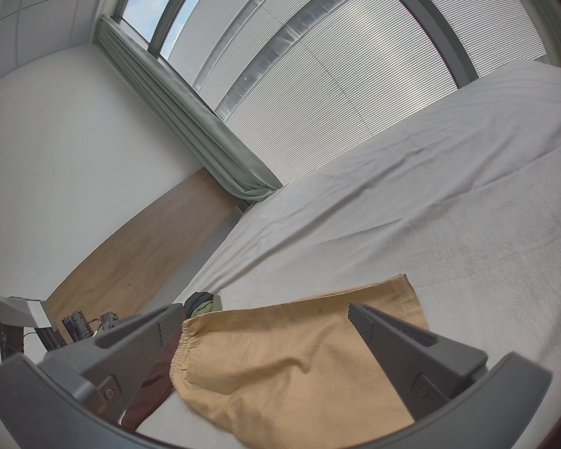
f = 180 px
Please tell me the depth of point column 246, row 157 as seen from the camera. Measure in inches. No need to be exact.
The camera is 45 inches from point column 246, row 157.
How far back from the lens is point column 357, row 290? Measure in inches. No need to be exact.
Somewhere near 9 inches.
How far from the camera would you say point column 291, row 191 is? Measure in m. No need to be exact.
Roughly 0.95 metres from the viewpoint.
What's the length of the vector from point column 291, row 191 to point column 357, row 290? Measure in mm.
761 millimetres or so.
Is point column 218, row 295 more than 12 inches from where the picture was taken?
Yes
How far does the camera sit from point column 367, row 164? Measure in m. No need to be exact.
Estimated at 0.57 metres.
